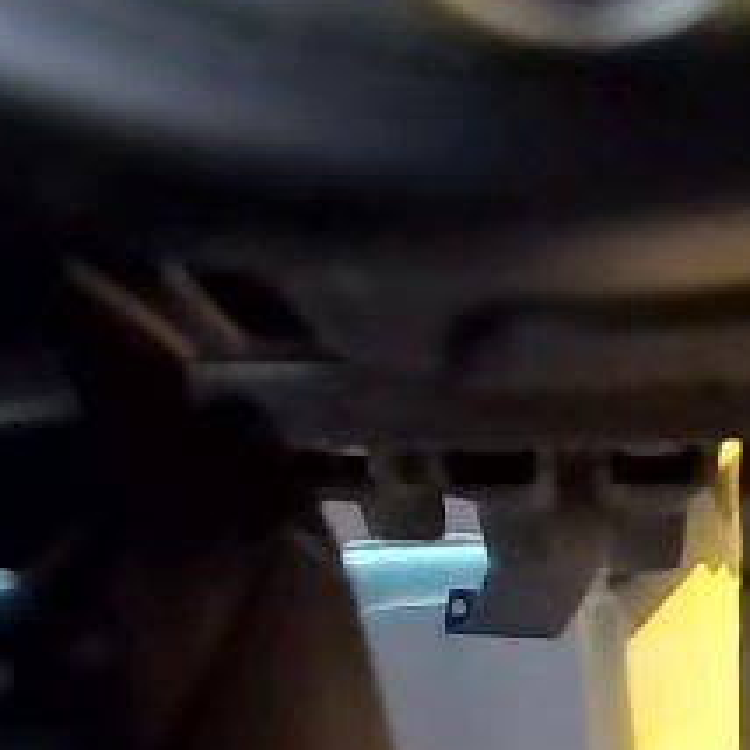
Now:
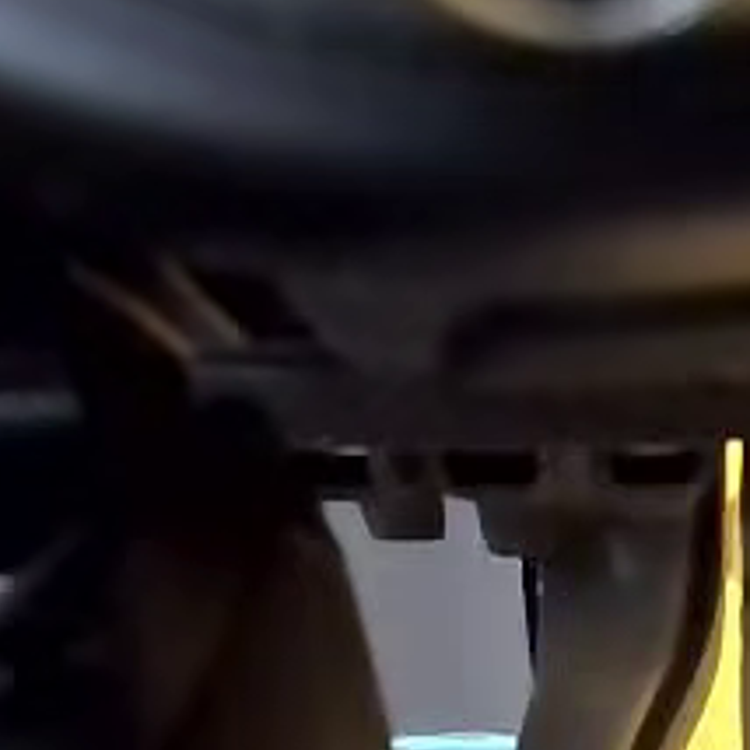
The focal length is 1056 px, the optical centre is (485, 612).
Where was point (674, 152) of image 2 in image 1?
on the gripper
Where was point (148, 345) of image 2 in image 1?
on the gripper
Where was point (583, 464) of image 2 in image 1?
on the gripper
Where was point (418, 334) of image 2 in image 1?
on the gripper
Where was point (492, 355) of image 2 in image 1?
on the gripper
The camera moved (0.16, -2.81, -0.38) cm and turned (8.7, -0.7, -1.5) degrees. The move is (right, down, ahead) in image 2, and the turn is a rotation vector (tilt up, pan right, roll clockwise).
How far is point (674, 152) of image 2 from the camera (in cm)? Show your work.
Same point in image 1: it moves with the camera, so can't triangulate
Depth by eye ≈ 5.1 cm
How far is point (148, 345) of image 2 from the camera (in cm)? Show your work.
Same point in image 1: it moves with the camera, so can't triangulate
Depth by eye ≈ 6.2 cm
